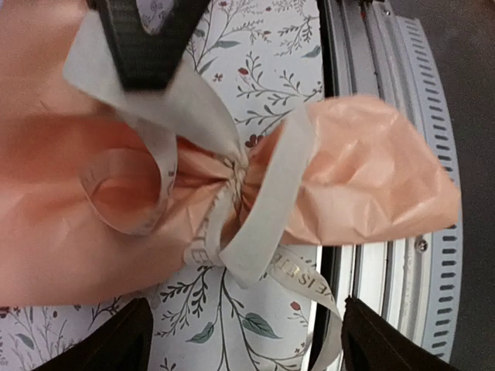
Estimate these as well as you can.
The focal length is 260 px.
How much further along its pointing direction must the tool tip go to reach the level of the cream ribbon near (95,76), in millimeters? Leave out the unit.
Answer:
11
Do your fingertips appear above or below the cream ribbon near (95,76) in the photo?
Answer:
below
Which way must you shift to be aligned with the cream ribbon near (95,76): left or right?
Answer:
left
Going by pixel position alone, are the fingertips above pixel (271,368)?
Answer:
yes
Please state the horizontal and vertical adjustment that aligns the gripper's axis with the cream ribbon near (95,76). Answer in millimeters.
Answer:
left 46, up 87
